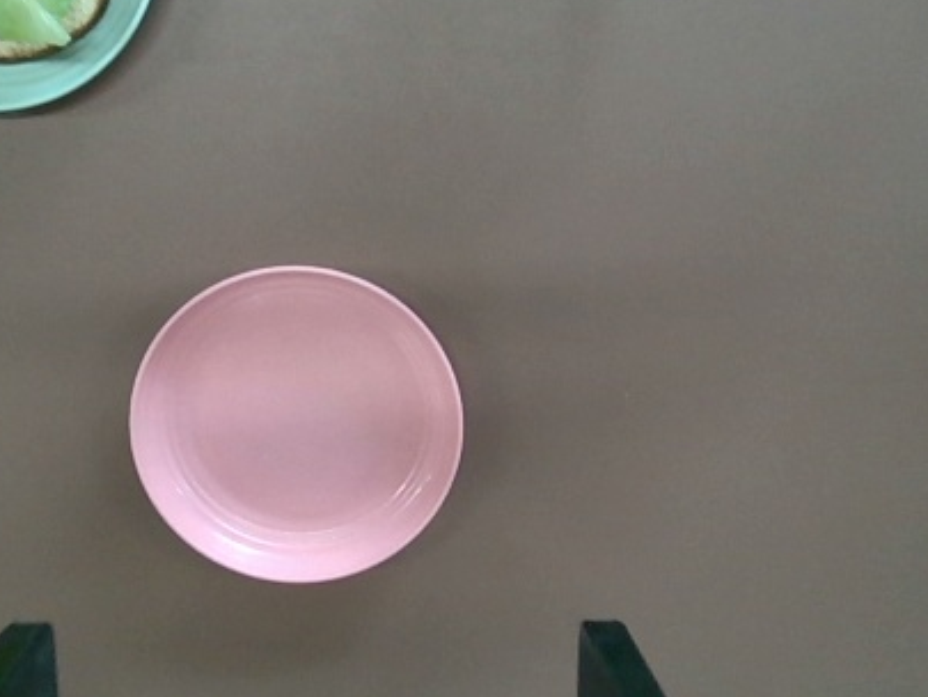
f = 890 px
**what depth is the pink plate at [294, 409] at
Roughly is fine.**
The pink plate at [294, 409] sits about 55 cm away.

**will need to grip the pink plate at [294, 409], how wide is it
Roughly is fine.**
I'd estimate 20 cm.

